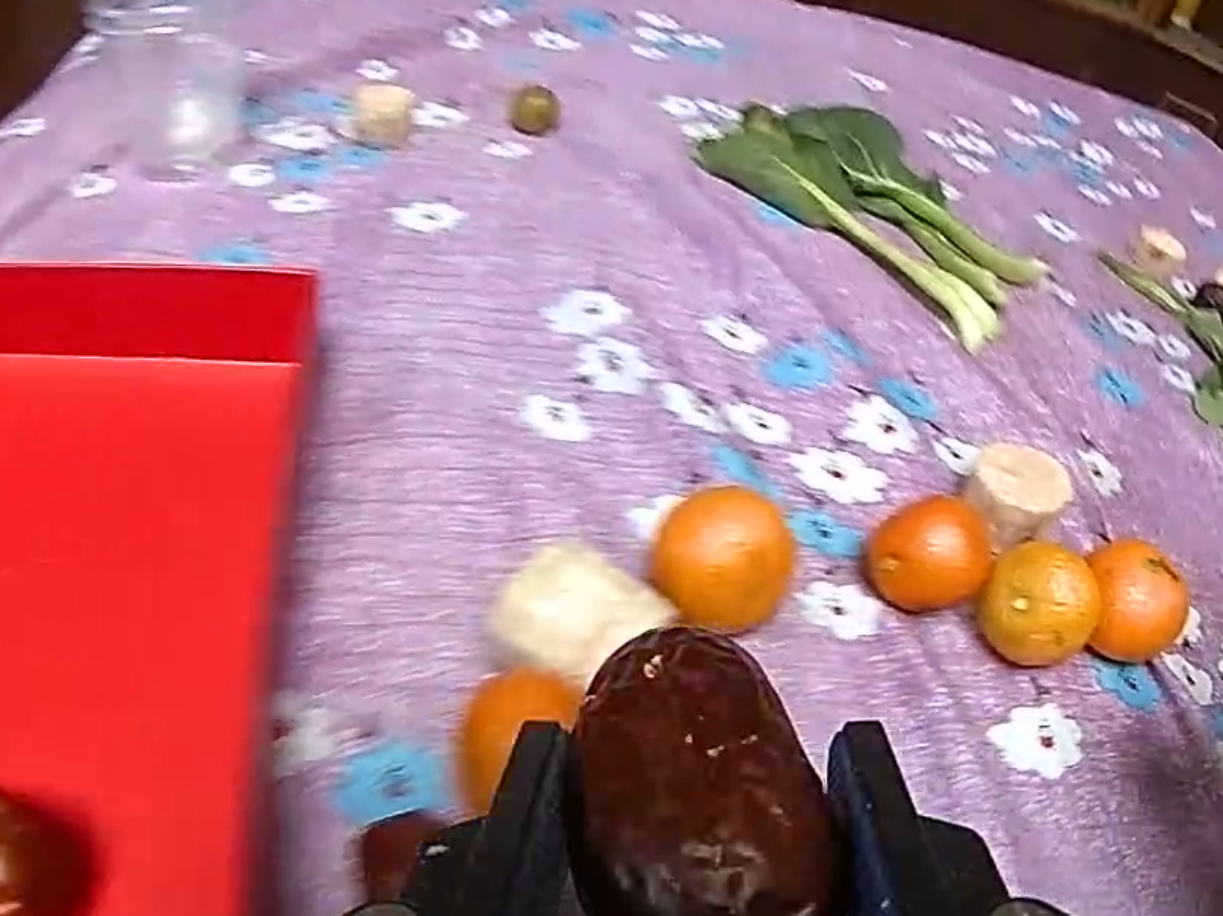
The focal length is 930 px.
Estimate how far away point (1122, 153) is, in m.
0.597
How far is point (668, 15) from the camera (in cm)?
57.6
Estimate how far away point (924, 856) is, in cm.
8.9
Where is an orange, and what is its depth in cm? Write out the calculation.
Pixel: (1037, 608)
Edge pixels: (1012, 660), (1068, 549)
Apparent size = √((1068 - 1012)² + (660 - 549)²) = 124 px
Real size ≈ 3.2 cm
Distance = focal length × real size / apparent size = 930 × 3.2 / 124 = 24.0 cm
